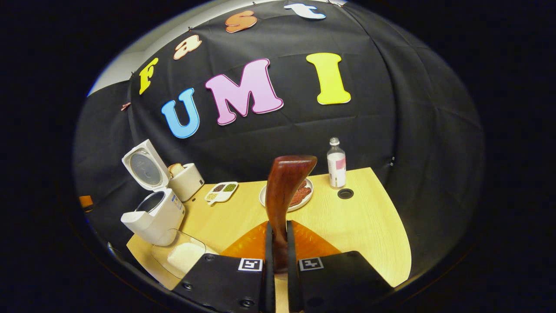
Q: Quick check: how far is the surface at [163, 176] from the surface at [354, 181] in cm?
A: ~75.1 cm
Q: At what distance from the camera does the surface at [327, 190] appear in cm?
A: ~43.3 cm
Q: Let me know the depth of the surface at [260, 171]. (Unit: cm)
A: ~73.5 cm
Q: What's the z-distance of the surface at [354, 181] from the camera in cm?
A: ~42.3 cm
